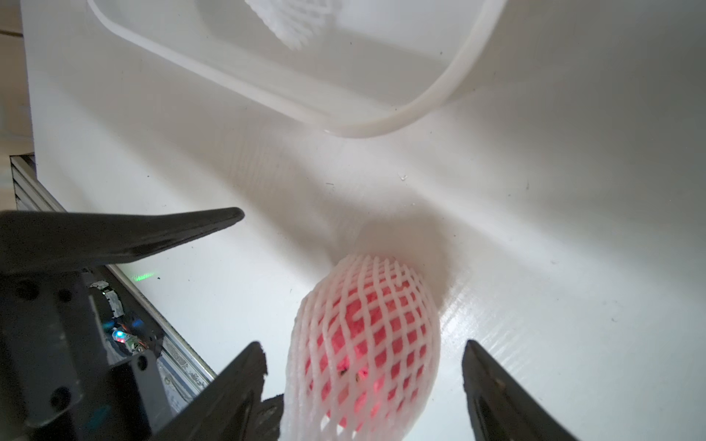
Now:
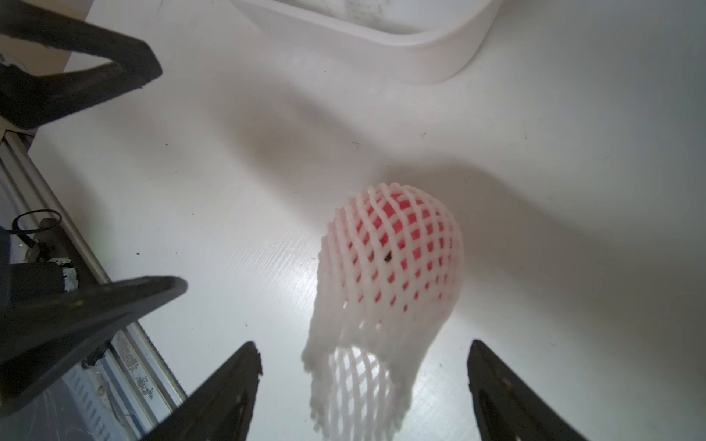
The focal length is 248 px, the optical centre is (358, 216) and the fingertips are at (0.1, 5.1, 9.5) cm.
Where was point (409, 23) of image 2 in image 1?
[372, 34]
